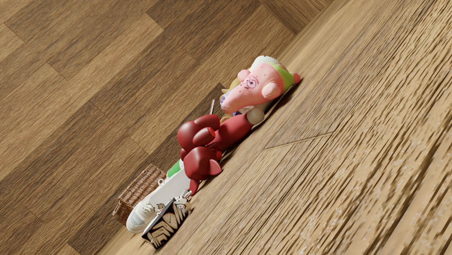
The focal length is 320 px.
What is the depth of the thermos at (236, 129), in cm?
94.8
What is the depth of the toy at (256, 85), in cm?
89.0
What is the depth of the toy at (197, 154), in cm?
91.5
